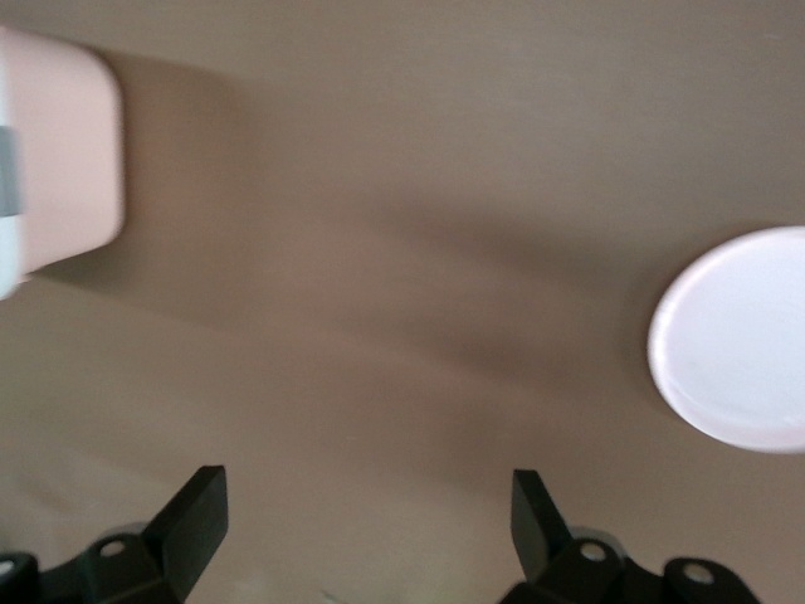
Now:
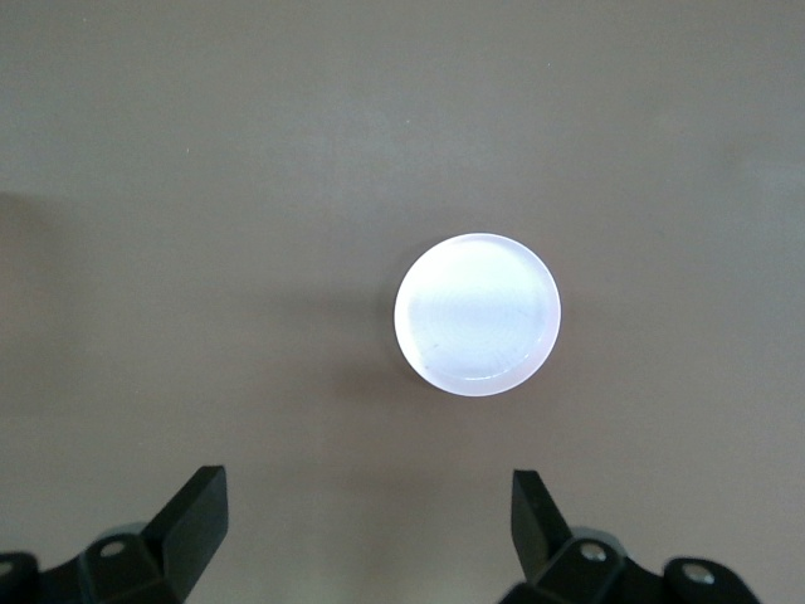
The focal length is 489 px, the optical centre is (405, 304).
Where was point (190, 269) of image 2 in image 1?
[400, 200]
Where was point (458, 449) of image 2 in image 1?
[678, 493]
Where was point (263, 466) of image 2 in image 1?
[431, 443]
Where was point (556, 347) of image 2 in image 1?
out of view
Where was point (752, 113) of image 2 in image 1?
out of view
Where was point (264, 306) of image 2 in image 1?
[481, 264]
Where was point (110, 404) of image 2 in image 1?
[279, 334]
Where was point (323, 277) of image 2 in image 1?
[569, 243]
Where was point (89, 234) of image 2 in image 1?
[291, 135]
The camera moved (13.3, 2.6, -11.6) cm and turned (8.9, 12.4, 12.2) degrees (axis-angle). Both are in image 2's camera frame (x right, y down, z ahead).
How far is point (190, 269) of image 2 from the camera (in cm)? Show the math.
In image 1: (400, 200)
Lens distortion: small
Corrected for the turn = (400, 200) rotated by (-8.9, -12.4, -12.2) degrees = (280, 290)
Disparity in x = 280 − 190 = 90 px
Pixels from centre = 280 − 405 = -125 px
Depth = (focal length × move right − pixels from centre × move ahead) / disparity = (489 × 13.3 − (-125) × (-11.6)) / 90 = (6503.7 − 1450) / 90 = 5053.7 / 90 = 56.2 cm
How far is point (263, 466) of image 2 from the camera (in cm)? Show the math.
In image 1: (431, 443)
Lens distortion: small
Corrected for the turn = (431, 443) rotated by (-8.9, -12.4, -12.2) degrees = (363, 533)
Disparity in x = 363 − 263 = 100 px
Pixels from centre = 363 − 405 = -42 px
Depth = (focal length × move right − pixels from centre × move ahead) / disparity = (489 × 13.3 − (-42) × (-11.6)) / 100 = (6503.7 − 487.2) / 100 = 6016.5 / 100 = 60.2 cm
